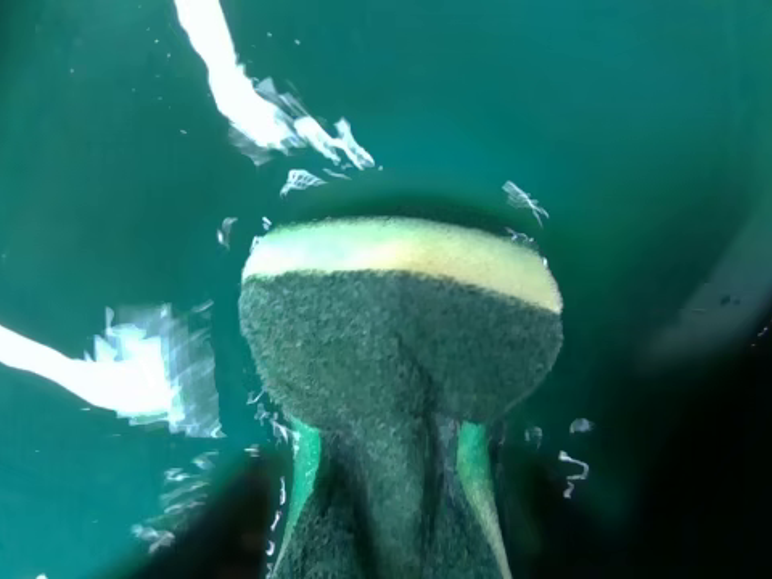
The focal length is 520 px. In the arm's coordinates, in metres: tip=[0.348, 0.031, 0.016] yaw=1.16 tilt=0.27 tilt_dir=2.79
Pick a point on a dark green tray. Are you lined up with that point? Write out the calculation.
Dark green tray: at (44, 193)
Spot straight below the gripper: (392, 475)
Gap right in the image ≈ -0.074 m
Gap up in the image ≈ 0.050 m
Image right, in the arm's axes = (cos(yaw), sin(yaw)) = (cos(1.16), sin(1.16)) = (0.399, 0.917)
Image up, in the arm's axes = (-sin(yaw), cos(yaw)) = (-0.917, 0.399)
Move = gap right × image right + gap up × image up = -0.074 × (0.399, 0.917) + 0.050 × (-0.917, 0.399) = (-0.075, -0.048) m
Target = tip + move = (0.348, 0.031) + (-0.075, -0.048) = (0.273, -0.017) m
Length of the move = √((-0.075)² + (-0.048)²) = 0.089 m
Lined up (within 0.02 m)? 0.089 ≥ 0.02, so no
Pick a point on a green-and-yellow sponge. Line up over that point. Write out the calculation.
Green-and-yellow sponge: at (396, 340)
Spot straight below the gripper: (392, 475)
Gap right in the image ≈ 0.000 m
Gap up in the image ≈ 0.028 m
Image right, in the arm's axes = (cos(yaw), sin(yaw)) = (cos(1.16), sin(1.16)) = (0.399, 0.917)
Image up, in the arm's axes = (-sin(yaw), cos(yaw)) = (-0.917, 0.399)
Move = gap right × image right + gap up × image up = 0.000 × (0.399, 0.917) + 0.028 × (-0.917, 0.399) = (-0.026, 0.011) m
Target = tip + move = (0.348, 0.031) + (-0.026, 0.011) = (0.322, 0.042) m
Length of the move = √((-0.026)² + 0.011²) = 0.028 m
Lined up before the move (within 0.02 m)? 0.028 ≥ 0.02, so no
